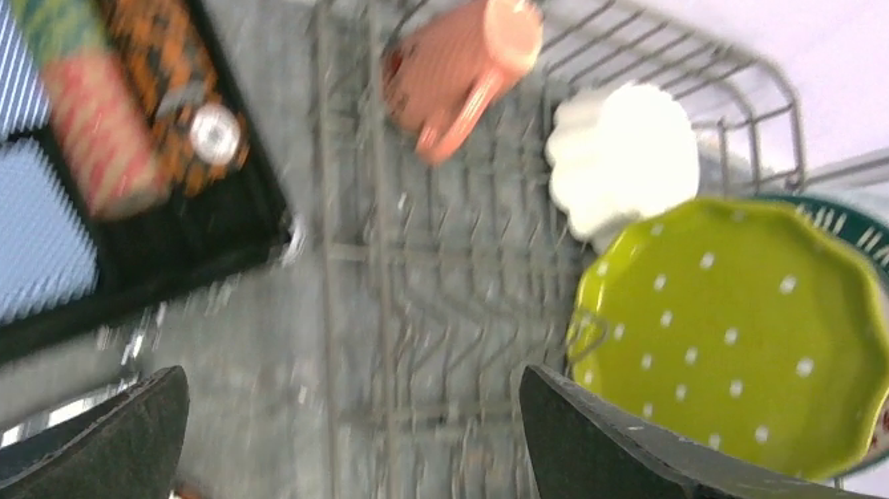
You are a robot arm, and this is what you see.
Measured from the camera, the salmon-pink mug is 32.9 centimetres away.
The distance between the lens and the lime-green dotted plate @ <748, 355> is 35.0 centimetres.
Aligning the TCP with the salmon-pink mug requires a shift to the right.
